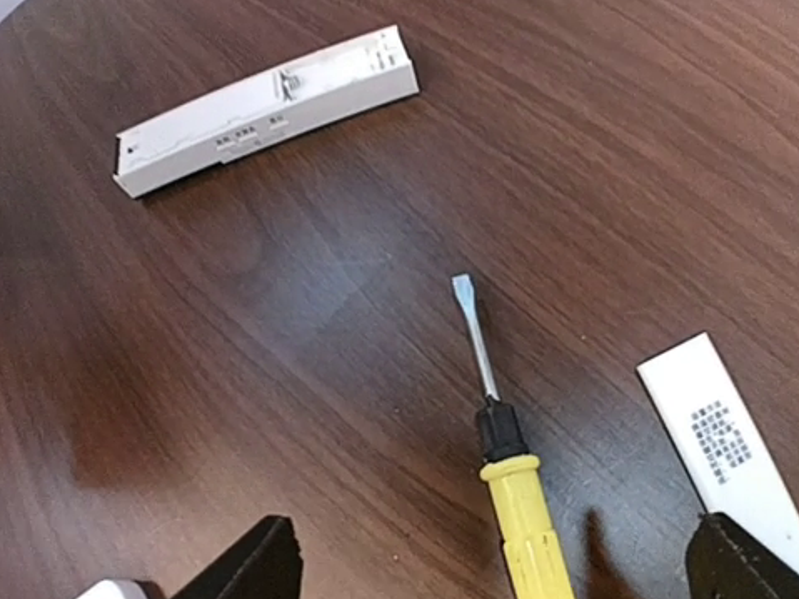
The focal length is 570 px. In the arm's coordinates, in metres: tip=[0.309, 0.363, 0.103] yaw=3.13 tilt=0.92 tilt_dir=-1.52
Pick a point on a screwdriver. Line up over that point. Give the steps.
Screwdriver: at (541, 588)
Going straight down, the gripper lands at: (515, 545)
Offset right in the picture ≈ 0.008 m
Offset up in the picture ≈ -0.014 m
Picture right, in the arm's axes = (cos(yaw), sin(yaw)) = (cos(3.13), sin(3.13)) = (-1.000, 0.012)
Picture up, in the arm's axes = (-sin(yaw), cos(yaw)) = (-0.012, -1.000)
Move = offset right × picture right + offset up × picture up = 0.008 × (-1.000, 0.012) + (-0.014) × (-0.012, -1.000) = (-0.008, 0.014) m
Goal = tip + move = (0.309, 0.363) + (-0.008, 0.014) = (0.301, 0.377) m
Length of the move = √((-0.008)² + 0.014²) = 0.016 m
Lined up to begin with (within 0.02 m)? 0.016 < 0.02, so yes
